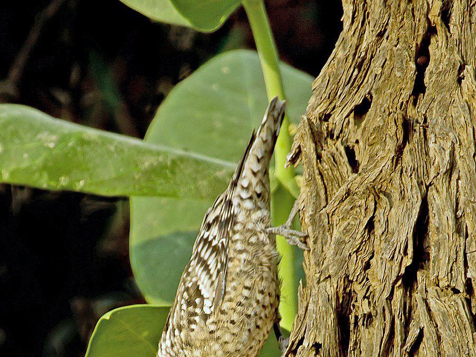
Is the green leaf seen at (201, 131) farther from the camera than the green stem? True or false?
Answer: true
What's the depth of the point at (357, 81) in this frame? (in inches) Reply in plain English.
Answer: From the viewpoint of this photo, the point at (357, 81) is 14.4 inches away.
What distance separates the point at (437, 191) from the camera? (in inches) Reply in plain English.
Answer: The distance between the lens and the point at (437, 191) is 13.8 inches.
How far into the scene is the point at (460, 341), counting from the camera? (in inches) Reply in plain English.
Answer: Measured from the camera, the point at (460, 341) is 13.4 inches away.
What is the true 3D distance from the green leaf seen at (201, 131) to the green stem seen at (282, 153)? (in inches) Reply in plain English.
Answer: Between the green leaf seen at (201, 131) and the green stem seen at (282, 153), the distance is 3.2 inches.
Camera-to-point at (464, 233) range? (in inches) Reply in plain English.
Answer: The point at (464, 233) is at a depth of 13.6 inches.
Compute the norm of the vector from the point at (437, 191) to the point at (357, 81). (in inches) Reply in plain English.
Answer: Going straight from the point at (437, 191) to the point at (357, 81) covers 1.8 inches.
